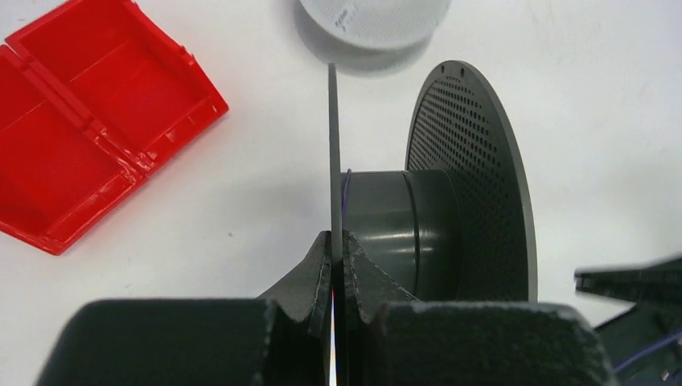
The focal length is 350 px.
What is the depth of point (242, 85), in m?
0.45
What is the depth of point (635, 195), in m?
0.47
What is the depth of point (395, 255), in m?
0.17
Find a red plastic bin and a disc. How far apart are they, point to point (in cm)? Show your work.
Red plastic bin: pixel (109, 96), depth ≈ 42.5 cm
Disc: pixel (377, 24), depth ≈ 40.7 cm
Gap in the image plane ≈ 33.8 cm
Depth gap = 42.5 - 40.7 = 1.8 cm
Distance = sqrt(gap in the image plane^2 + depth gap^2) = sqrt(33.8^2 + 1.8^2) = 33.8 cm
